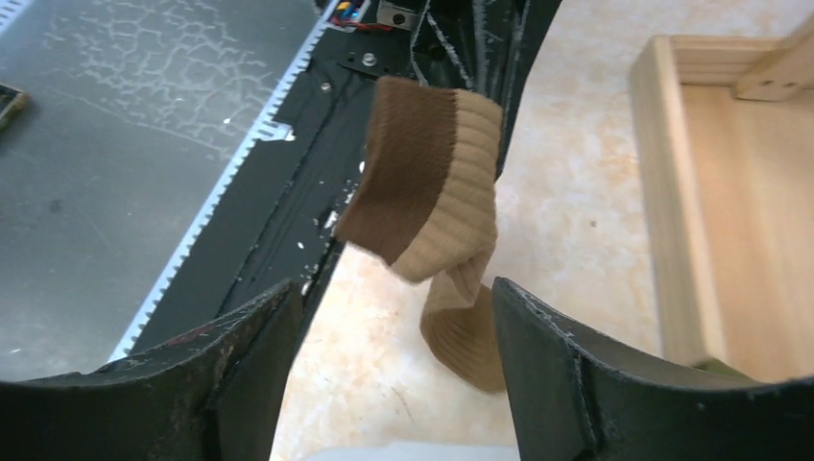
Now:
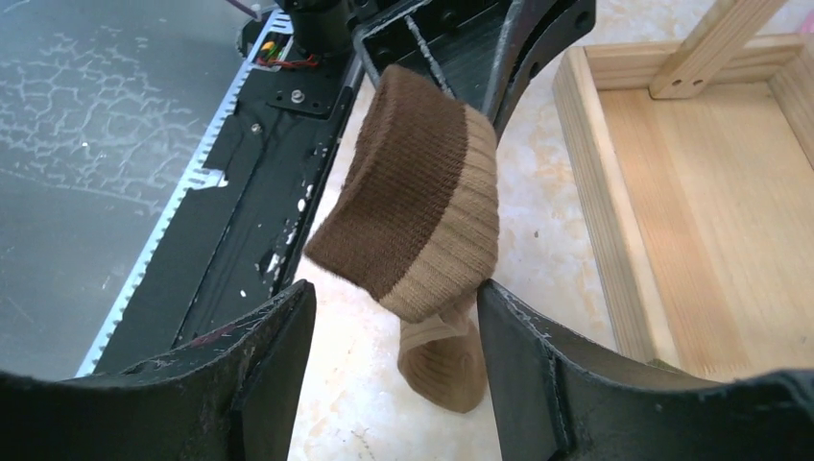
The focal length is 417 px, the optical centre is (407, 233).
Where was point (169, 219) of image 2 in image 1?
[237, 167]
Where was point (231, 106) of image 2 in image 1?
[304, 63]
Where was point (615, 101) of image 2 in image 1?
[695, 96]
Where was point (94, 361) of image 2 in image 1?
[162, 290]
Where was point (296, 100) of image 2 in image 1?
[367, 63]
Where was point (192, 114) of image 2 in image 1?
[266, 67]
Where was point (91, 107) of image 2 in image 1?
[172, 51]
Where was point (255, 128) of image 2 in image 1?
[325, 87]
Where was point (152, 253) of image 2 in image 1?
[219, 197]
